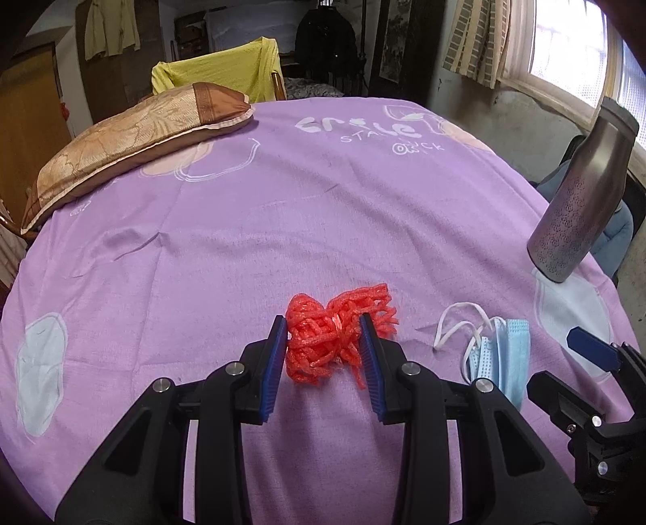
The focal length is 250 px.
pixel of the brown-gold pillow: (129, 149)
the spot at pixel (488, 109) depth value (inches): 35.9
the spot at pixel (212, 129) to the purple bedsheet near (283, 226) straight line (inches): 11.8
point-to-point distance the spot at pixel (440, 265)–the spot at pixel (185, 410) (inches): 7.9
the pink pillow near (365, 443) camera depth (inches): Not in this picture
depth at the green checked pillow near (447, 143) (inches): Not in this picture
